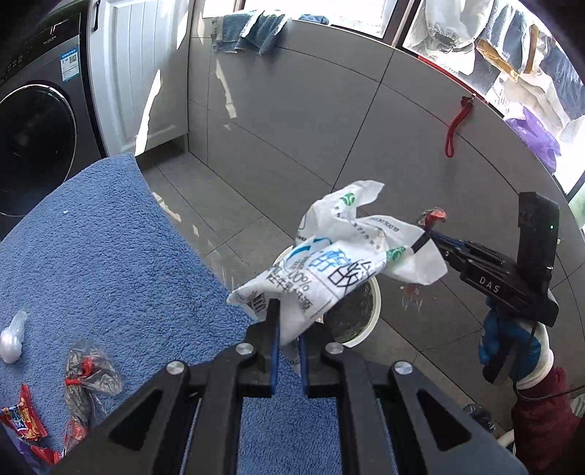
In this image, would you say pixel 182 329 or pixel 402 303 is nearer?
pixel 182 329

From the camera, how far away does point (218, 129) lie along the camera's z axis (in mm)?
747

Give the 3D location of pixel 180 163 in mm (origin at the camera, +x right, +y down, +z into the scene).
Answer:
(-526, -399, 942)

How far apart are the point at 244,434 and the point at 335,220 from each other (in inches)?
6.71

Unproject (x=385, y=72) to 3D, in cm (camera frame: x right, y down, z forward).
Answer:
(18.2, -32.9, 30.0)

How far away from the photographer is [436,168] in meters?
0.353

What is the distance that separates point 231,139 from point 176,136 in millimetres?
376

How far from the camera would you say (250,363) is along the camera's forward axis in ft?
0.238

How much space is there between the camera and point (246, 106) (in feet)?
1.945

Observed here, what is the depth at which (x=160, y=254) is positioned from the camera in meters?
0.192

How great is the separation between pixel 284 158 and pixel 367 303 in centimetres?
45.7

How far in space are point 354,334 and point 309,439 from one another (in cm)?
31.8

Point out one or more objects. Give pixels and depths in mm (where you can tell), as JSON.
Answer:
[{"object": "round white-rimmed trash bin", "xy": [366, 314], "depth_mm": 466}, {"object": "blue-towelled table", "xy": [91, 256]}, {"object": "red snack bag", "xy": [22, 420]}, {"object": "white plastic wad", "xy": [13, 336]}]

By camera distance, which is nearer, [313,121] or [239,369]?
[239,369]

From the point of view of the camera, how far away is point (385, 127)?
1.247ft

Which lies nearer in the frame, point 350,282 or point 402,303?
point 350,282

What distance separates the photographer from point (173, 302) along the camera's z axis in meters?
0.175

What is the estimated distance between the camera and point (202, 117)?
2.530ft
